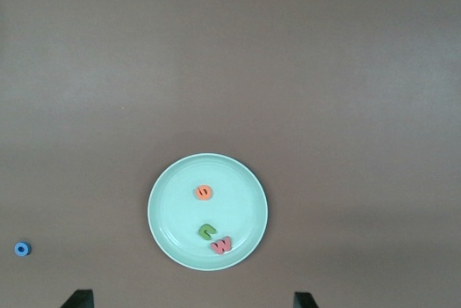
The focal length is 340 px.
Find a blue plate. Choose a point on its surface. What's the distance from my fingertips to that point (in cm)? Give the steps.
Where the fingertips would meet: pixel (196, 299), depth ≈ 16.4 cm
Blue plate: pixel (235, 209), depth ≈ 57.8 cm
Forward = object depth - fingertip depth = 57.8 - 16.4 = 41.4 cm
Right of the fingertips ≈ 3.9 cm
Down from the fingertips ≈ -0.2 cm
Distance = √(forward² + right² + down²) = √(41.4² + 3.9² + (-0.2)²) = 41.6 cm
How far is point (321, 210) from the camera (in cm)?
58.0
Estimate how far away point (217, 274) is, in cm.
60.2
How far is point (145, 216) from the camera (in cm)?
59.3
